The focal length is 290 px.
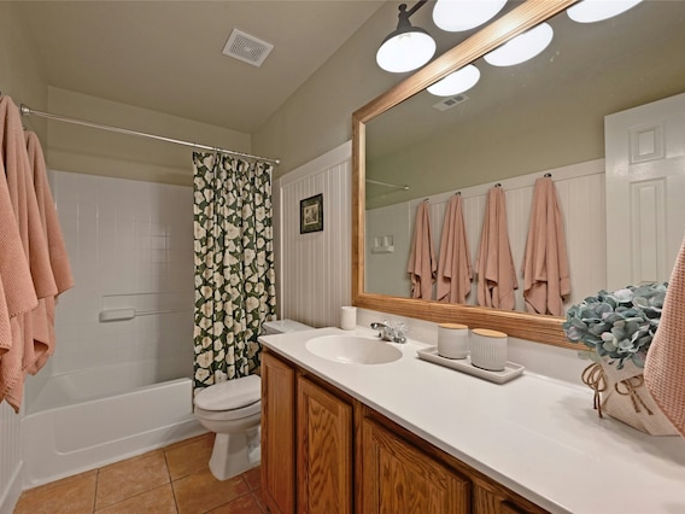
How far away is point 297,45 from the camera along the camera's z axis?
5.64ft

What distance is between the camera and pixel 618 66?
31.2 inches

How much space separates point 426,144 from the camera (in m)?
1.27

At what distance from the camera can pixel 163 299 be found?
2500 millimetres

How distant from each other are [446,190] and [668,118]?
0.60 m

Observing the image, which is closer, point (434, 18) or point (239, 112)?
point (434, 18)

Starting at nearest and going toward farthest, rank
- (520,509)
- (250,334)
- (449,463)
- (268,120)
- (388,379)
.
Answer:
(520,509) < (449,463) < (388,379) < (250,334) < (268,120)

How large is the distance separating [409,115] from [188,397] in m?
2.22

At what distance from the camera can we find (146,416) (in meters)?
1.85

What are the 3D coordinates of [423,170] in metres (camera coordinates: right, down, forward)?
(0.35, -0.37, 1.28)

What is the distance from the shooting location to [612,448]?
0.55 m

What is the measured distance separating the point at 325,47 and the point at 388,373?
182cm

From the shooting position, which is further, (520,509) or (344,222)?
(344,222)

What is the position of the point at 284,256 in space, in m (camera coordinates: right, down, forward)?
(-0.47, 0.00, 2.30)

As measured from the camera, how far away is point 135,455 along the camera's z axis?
179cm

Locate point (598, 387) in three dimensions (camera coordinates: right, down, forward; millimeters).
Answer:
(565, 289, 666)

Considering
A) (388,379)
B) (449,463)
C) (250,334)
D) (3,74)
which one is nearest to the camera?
(449,463)

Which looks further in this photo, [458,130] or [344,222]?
[344,222]

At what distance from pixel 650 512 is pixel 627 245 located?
60cm

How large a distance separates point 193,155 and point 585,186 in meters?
2.15

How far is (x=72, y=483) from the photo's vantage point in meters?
1.57

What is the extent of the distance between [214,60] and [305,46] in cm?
60

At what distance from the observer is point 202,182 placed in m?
2.01
